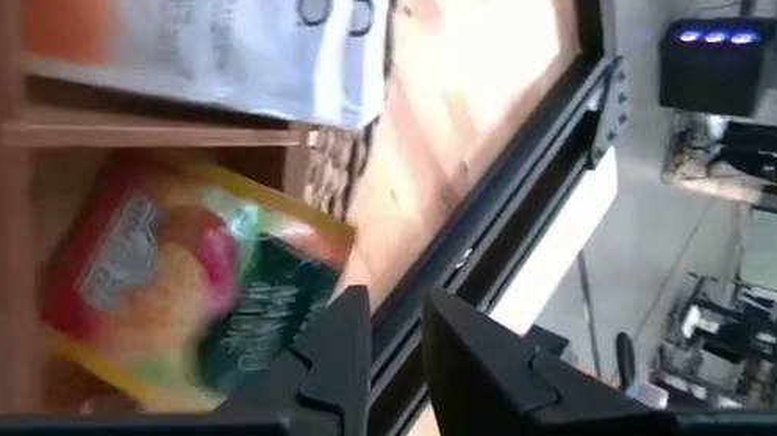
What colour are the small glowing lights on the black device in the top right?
Blue-violet

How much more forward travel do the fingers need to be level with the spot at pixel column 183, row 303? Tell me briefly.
2cm.

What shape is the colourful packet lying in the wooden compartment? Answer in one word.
Rectangular

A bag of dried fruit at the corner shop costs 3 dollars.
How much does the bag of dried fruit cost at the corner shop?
The bag of dried fruit costs 3 dollars.

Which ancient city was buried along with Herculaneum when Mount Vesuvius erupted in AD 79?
Pompeii

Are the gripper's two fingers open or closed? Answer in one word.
Open

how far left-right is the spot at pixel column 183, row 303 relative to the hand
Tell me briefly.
Roughly 6cm to the left.

